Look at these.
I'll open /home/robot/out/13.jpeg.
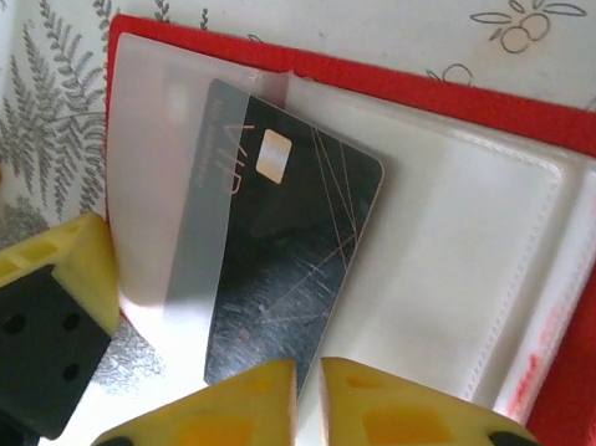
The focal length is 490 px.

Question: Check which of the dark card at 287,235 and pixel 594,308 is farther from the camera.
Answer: the dark card at 287,235

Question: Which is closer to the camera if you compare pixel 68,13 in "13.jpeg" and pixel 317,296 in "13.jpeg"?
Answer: pixel 317,296 in "13.jpeg"

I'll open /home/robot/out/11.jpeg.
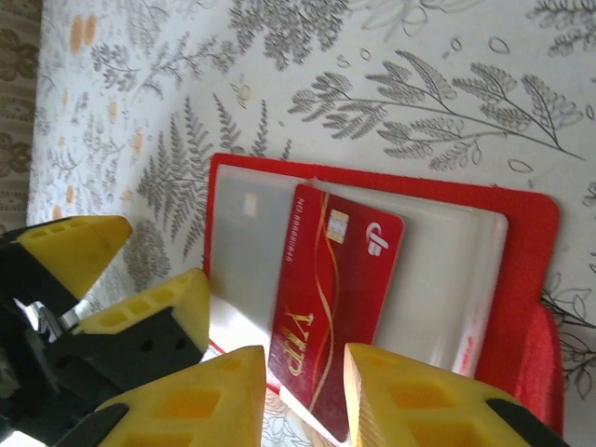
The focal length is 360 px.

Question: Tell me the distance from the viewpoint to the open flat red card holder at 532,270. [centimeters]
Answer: 10.0cm

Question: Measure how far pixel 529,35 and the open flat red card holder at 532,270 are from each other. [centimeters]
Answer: 6.7cm

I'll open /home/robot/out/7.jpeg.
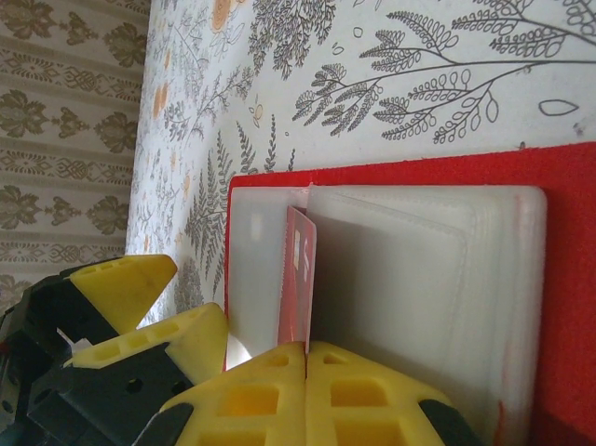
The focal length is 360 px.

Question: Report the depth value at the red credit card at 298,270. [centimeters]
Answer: 10.8cm

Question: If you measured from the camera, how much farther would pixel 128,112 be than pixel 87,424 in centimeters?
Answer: 47.6cm

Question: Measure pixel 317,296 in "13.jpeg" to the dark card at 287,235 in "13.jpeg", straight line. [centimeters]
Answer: 1.6cm

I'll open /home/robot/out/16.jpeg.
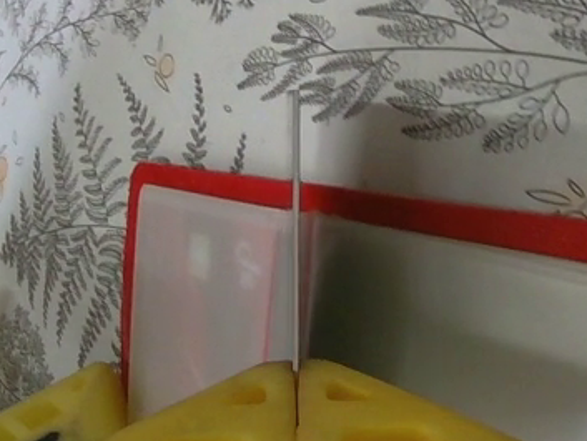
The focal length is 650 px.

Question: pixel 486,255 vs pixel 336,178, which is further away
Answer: pixel 336,178

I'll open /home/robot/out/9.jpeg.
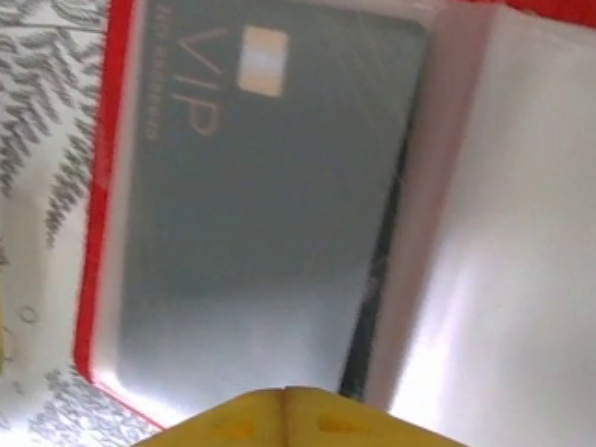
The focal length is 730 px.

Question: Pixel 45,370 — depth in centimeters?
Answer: 18.2cm

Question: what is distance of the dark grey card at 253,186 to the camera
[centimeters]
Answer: 12.9cm

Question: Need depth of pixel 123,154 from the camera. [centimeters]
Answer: 14.5cm

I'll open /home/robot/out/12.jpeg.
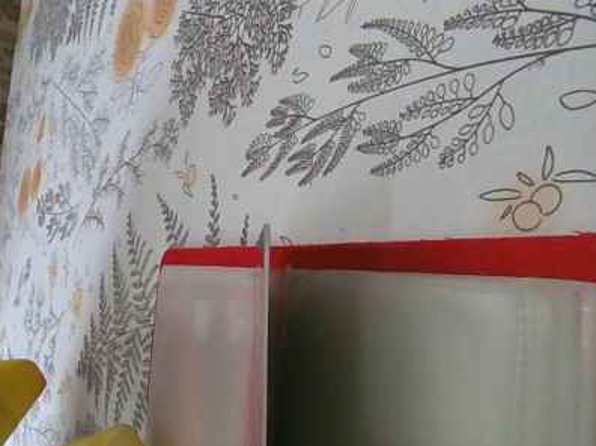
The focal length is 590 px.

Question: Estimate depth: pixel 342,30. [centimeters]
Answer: 14.5cm

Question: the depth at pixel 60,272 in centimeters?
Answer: 32.2cm

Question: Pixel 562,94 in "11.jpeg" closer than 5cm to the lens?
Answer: no

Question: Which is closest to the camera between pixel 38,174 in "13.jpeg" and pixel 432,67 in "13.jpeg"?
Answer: pixel 432,67 in "13.jpeg"

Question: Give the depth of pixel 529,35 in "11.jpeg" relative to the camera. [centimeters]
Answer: 10.2cm

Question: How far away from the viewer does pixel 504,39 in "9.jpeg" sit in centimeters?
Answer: 10.6cm

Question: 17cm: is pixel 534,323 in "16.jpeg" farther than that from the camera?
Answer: no

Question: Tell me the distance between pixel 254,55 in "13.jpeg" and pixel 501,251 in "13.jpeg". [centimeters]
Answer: 7.7cm

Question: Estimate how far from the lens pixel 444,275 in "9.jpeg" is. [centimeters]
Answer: 11.9cm

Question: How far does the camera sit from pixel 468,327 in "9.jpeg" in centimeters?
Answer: 11.8cm

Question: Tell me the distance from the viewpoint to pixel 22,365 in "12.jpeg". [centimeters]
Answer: 23.8cm

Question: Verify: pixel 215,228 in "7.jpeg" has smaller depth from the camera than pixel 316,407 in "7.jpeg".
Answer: no

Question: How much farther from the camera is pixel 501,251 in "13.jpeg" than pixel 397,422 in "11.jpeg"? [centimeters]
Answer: 3.4cm

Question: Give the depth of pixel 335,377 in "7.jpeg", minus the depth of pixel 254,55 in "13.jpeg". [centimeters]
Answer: -5.3cm

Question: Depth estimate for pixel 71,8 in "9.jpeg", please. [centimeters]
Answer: 15.2cm

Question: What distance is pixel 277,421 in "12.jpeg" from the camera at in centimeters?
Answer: 12.6cm

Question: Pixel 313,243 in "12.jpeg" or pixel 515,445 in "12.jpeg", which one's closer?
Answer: pixel 515,445 in "12.jpeg"

